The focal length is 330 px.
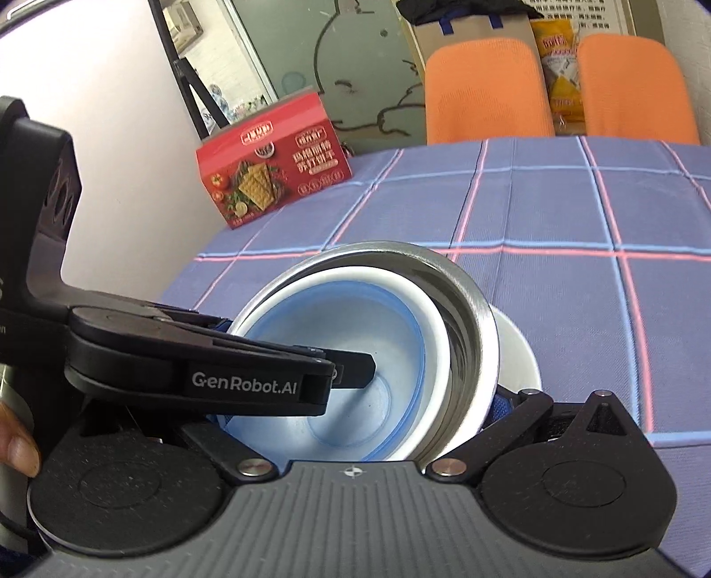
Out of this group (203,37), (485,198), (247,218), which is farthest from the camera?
(203,37)

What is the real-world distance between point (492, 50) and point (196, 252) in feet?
2.982

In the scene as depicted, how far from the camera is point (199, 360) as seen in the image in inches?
3.19

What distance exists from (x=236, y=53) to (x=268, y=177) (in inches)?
62.36

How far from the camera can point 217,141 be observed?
478 mm

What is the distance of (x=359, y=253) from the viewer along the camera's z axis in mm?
166

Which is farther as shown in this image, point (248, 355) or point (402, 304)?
point (402, 304)

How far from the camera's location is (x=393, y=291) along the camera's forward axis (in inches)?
5.57

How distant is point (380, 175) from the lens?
48.3 cm

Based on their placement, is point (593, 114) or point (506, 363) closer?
point (506, 363)

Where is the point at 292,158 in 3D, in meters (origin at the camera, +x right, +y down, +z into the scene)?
(-0.098, -0.204, 0.484)

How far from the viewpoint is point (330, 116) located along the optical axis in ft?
5.087

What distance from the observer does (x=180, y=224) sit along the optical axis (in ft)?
2.156

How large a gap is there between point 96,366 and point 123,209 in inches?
25.27

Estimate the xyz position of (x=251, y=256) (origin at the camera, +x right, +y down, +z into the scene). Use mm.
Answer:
(-141, -46, 438)

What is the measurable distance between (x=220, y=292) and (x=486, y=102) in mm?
802

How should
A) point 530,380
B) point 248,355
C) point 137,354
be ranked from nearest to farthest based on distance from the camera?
point 137,354 < point 248,355 < point 530,380

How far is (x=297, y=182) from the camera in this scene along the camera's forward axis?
20.03 inches

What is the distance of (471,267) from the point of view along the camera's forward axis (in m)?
0.271

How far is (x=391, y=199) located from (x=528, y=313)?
9.80 inches

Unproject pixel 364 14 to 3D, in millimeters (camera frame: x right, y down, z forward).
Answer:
(41, -1198, 1078)

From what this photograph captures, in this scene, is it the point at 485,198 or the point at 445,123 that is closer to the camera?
the point at 485,198

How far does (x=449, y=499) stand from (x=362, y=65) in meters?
1.634
